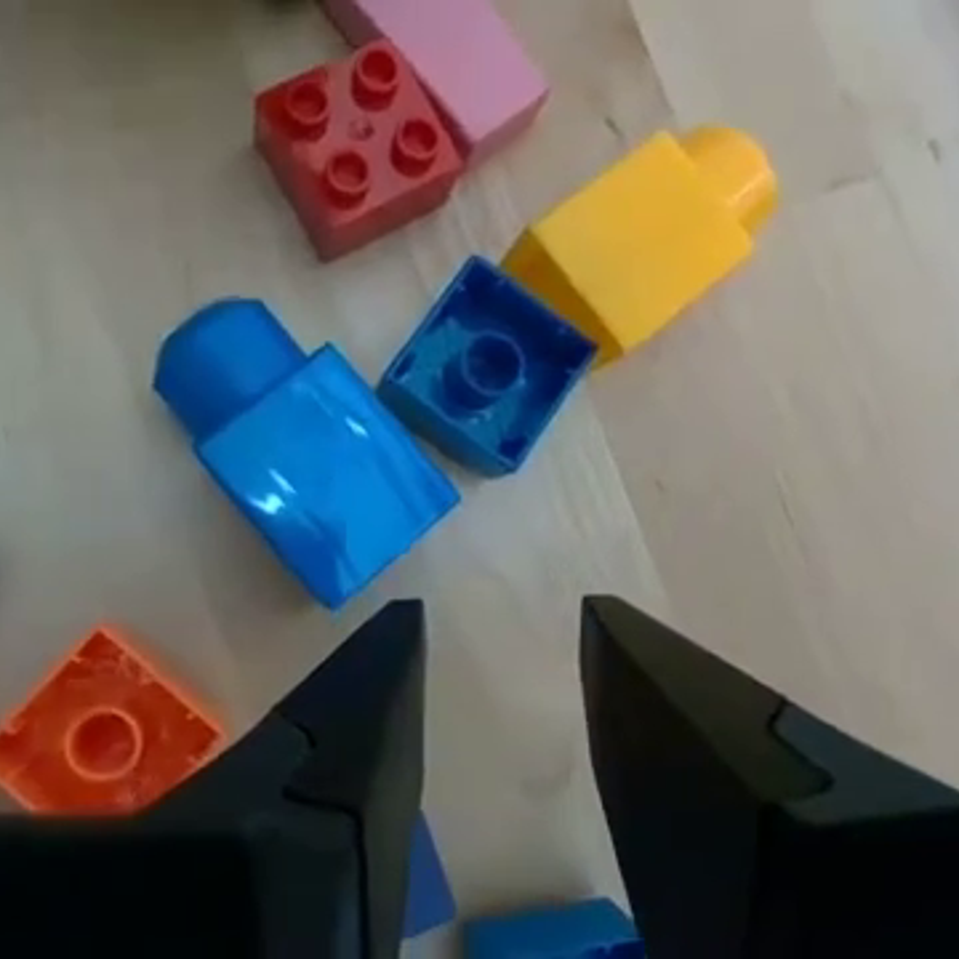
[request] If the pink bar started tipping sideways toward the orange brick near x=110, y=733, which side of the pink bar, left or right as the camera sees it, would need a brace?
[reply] left
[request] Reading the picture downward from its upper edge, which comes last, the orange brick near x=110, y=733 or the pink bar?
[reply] the orange brick
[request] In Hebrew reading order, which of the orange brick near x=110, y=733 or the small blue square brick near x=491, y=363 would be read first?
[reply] the small blue square brick
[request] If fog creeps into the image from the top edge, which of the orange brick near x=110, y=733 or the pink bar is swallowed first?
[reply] the pink bar
